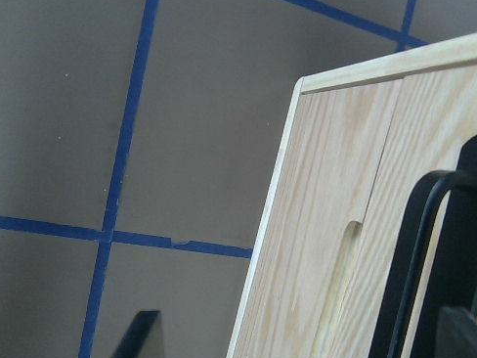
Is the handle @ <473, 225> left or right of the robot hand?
Right.
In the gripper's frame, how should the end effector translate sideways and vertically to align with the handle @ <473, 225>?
Right by 0.074 m, up by 0.026 m.
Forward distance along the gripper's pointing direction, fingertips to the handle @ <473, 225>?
0.038 m.
